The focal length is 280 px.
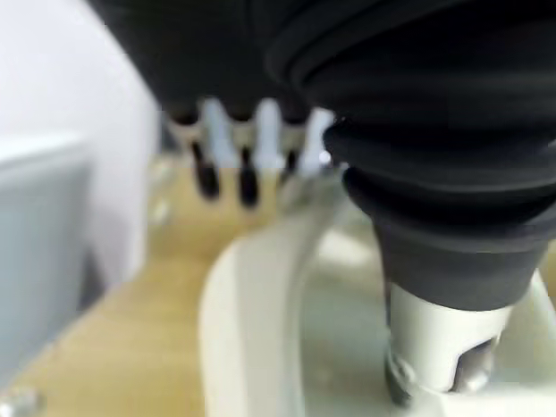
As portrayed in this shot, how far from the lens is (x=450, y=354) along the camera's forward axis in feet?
0.336

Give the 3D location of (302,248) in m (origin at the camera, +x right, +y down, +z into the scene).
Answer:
(0.014, 0.022, 0.153)

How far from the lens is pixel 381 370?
21.1cm

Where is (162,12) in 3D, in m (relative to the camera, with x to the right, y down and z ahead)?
(-0.029, -0.049, 0.075)

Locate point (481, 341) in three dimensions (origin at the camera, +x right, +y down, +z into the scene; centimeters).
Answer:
(7.3, 4.8, 9.7)

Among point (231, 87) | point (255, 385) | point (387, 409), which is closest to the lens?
point (231, 87)

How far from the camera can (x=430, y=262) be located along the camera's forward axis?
8.3cm

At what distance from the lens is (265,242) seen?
158 mm

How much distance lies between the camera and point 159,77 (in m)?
0.099

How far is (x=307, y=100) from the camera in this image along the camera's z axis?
0.078m

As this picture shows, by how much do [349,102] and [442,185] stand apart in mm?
29

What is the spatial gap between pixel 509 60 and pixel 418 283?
0.066 meters

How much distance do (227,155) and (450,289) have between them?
16.5 centimetres

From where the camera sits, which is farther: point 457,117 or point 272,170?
point 272,170

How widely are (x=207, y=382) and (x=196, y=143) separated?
0.413ft

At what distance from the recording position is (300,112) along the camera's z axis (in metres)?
0.122

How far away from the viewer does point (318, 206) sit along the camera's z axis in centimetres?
16.8

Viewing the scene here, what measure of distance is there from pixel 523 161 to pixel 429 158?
16 millimetres

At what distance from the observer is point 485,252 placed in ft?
0.225

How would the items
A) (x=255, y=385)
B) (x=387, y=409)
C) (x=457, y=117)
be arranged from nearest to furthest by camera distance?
1. (x=457, y=117)
2. (x=255, y=385)
3. (x=387, y=409)

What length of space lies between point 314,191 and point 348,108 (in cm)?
11.4

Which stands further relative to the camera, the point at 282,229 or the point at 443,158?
the point at 282,229

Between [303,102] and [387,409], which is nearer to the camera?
[303,102]
